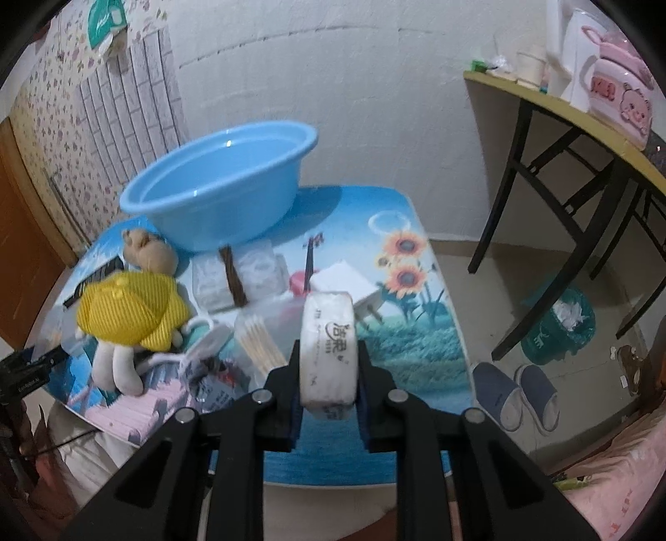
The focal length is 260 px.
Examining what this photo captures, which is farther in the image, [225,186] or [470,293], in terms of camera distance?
[470,293]

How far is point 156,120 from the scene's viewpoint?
63.6 centimetres

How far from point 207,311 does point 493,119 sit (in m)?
0.89

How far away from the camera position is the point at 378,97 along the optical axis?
588mm

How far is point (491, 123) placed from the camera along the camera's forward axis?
1.865ft

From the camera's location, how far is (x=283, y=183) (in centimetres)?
24.9

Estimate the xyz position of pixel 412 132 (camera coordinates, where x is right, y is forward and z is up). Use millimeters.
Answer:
(249, 658, 451)

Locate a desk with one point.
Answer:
[582, 125]

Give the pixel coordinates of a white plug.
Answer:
(354, 291)

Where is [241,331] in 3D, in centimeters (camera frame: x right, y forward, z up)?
(-6.5, 17.8, -3.8)

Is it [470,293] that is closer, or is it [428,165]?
[428,165]

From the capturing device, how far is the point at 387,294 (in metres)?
0.22

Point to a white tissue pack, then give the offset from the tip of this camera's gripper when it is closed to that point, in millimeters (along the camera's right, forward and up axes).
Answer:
(329, 349), offset (-2, -33, 10)

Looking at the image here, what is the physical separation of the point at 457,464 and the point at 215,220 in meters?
0.26

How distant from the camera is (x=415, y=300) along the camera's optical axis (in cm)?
21.2

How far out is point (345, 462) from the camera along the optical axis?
13.0cm

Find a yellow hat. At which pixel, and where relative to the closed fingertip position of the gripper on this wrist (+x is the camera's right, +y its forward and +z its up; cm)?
[129, 316], offset (-16.1, 2.6, 0.8)

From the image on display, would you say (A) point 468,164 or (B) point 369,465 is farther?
(A) point 468,164

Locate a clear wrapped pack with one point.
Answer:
(239, 278)

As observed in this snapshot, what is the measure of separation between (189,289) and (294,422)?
216mm

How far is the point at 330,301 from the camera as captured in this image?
109mm

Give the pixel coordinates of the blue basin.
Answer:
(221,179)

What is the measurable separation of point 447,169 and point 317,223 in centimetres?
66.4
